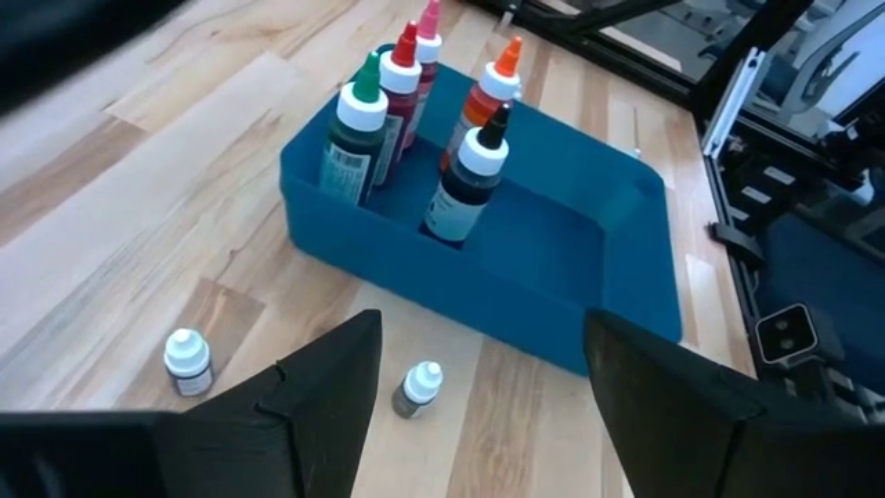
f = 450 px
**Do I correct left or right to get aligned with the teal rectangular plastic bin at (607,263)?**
right

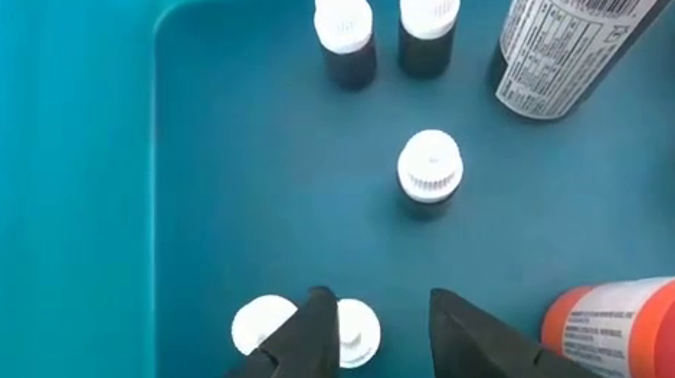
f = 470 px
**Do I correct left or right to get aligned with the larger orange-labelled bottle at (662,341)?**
right

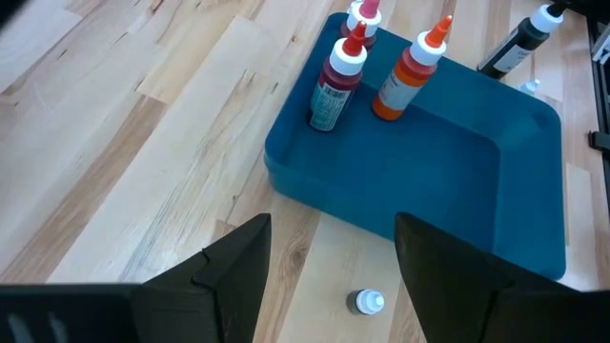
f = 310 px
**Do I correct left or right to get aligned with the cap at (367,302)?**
right

